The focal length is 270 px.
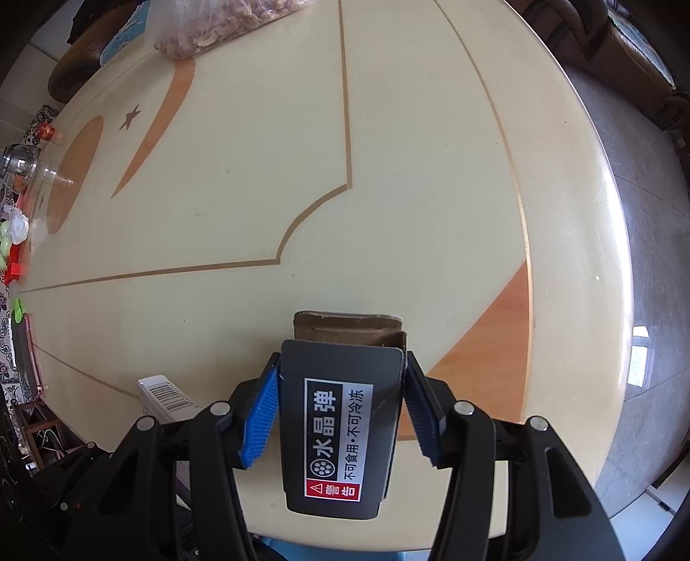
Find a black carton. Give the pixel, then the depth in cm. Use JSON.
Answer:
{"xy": [336, 432], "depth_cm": 9.9}

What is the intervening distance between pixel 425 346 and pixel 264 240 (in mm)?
104

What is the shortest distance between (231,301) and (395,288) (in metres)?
0.092

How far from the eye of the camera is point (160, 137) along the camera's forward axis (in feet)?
0.539

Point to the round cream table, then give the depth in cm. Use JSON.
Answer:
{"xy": [302, 173], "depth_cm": 14.1}

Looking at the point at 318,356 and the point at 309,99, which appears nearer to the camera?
the point at 318,356

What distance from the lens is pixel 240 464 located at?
6.1 centimetres

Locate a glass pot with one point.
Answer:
[21,163]

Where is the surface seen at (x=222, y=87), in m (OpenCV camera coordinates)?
(-0.100, -0.171, 0.156)

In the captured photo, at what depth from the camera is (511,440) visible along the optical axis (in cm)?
6.1

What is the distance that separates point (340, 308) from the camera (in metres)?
0.135

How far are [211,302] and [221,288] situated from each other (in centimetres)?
1.1

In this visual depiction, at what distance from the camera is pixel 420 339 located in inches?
5.07

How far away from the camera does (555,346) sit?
116mm

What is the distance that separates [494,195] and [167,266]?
21.1 cm

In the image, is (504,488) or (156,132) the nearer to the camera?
(504,488)

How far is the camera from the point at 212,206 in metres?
0.150

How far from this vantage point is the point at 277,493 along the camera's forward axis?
13.7 centimetres

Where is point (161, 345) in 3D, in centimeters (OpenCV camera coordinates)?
(-12.8, 3.8, 15.3)

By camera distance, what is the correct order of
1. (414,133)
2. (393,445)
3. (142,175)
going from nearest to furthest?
(393,445) < (414,133) < (142,175)
